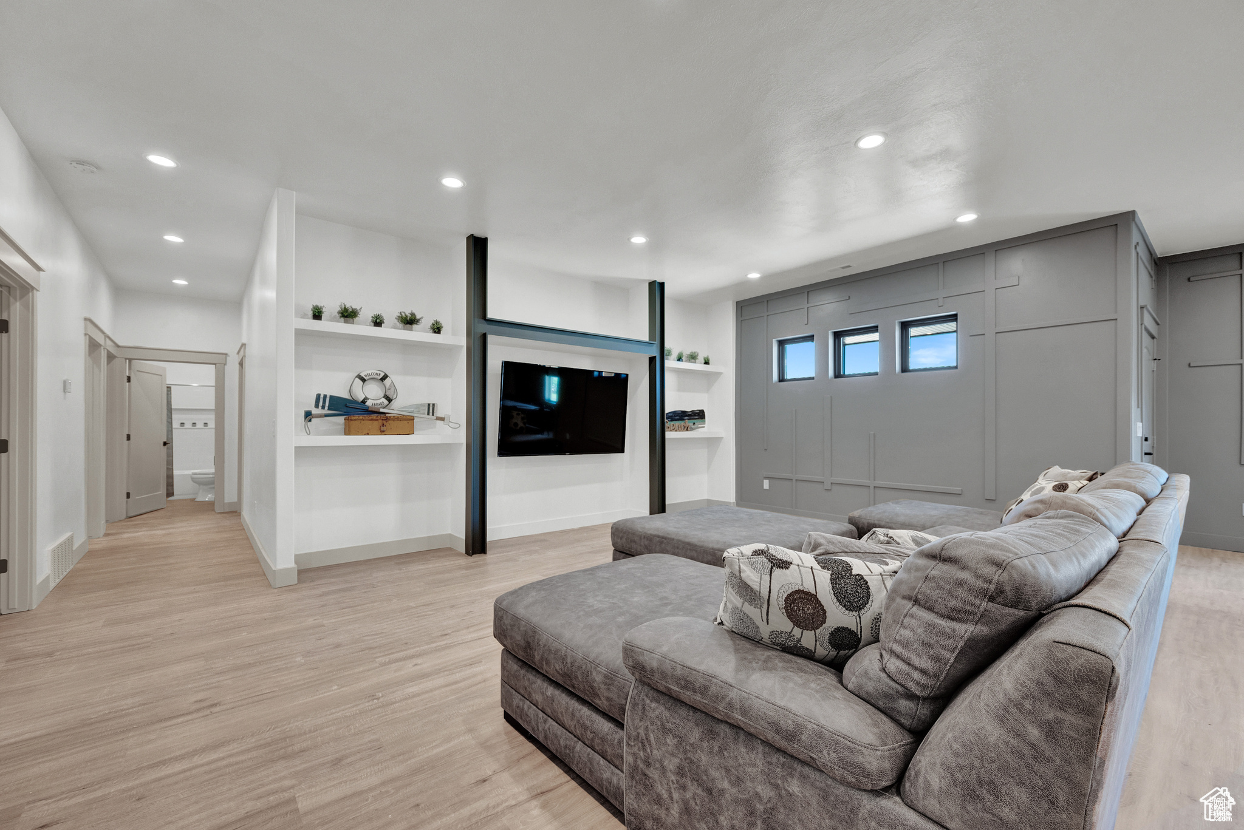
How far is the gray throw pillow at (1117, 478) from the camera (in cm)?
241.4
